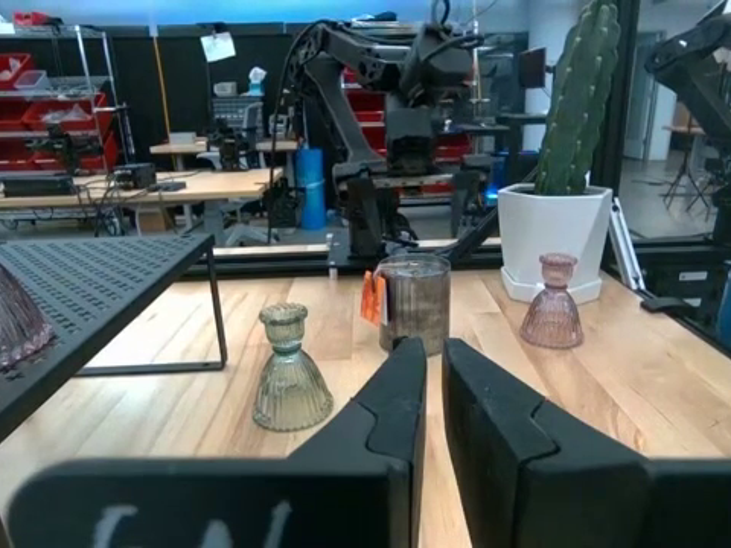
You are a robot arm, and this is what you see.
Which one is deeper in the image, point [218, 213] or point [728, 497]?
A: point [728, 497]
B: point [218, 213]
B: point [218, 213]
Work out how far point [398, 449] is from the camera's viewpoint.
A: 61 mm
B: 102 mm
A: 61 mm
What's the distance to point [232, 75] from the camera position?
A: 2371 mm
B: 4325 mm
B: 4325 mm
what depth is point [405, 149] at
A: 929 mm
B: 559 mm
B: 559 mm
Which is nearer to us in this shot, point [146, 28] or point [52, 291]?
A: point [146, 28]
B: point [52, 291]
B: point [52, 291]
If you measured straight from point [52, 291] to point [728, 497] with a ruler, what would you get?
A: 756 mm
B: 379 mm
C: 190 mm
B: 379 mm
